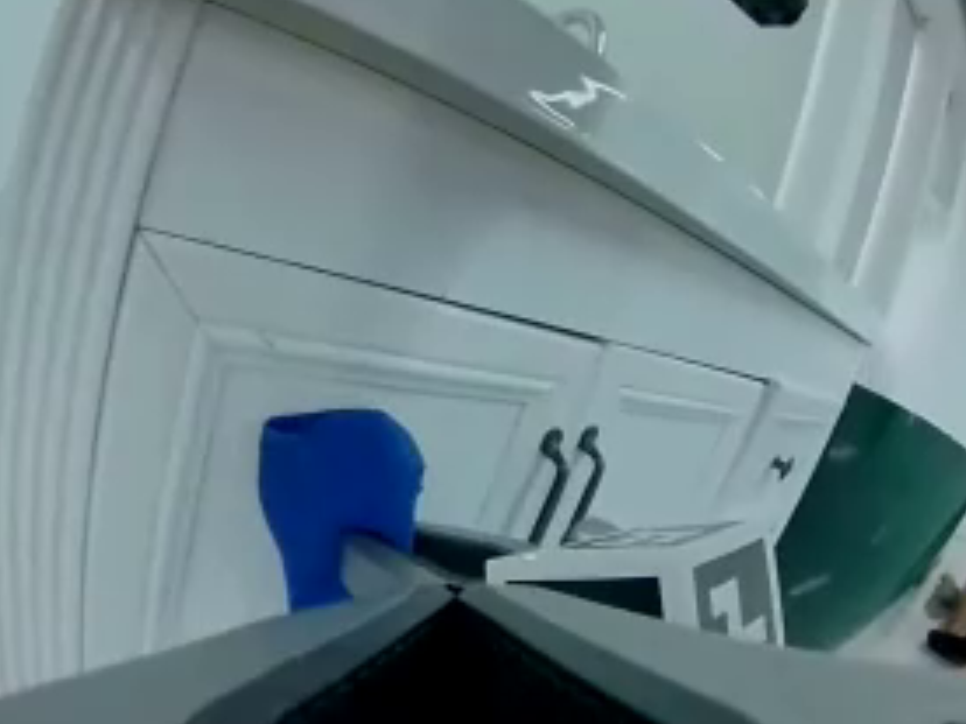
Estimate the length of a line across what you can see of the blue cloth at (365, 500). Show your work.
Actual size ≈ 8.0 cm
Opposite edges: (267, 517), (419, 492)
Size in pixels = √((419 − 267)² + (517 − 492)²) = 154 px
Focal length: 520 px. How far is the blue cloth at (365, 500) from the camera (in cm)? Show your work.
Distance = focal length × actual size ÷ size in pixels = 520 × 8.0 ÷ 154 = 27.0 cm
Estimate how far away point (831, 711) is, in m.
0.055
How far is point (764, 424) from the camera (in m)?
0.555
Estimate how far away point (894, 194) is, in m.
2.210
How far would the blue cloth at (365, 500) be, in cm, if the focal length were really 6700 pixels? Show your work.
Distance = focal length × actual size ÷ size in pixels = 6700 × 8.0 ÷ 154 = 348.1 cm
